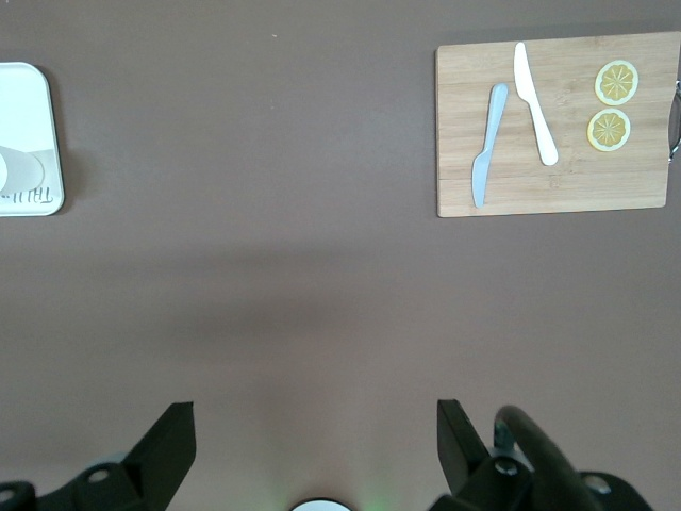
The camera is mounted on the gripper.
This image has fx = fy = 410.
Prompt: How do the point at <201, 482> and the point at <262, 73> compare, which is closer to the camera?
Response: the point at <262, 73>

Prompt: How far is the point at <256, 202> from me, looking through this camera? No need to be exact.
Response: 625 mm

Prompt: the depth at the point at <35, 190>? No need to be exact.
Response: 624 mm

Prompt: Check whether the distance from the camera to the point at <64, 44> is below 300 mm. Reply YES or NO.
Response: NO

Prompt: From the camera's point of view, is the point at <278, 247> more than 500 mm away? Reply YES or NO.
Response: YES

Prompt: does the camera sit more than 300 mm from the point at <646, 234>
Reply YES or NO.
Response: YES

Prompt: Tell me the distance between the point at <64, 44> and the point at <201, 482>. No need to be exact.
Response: 728 mm

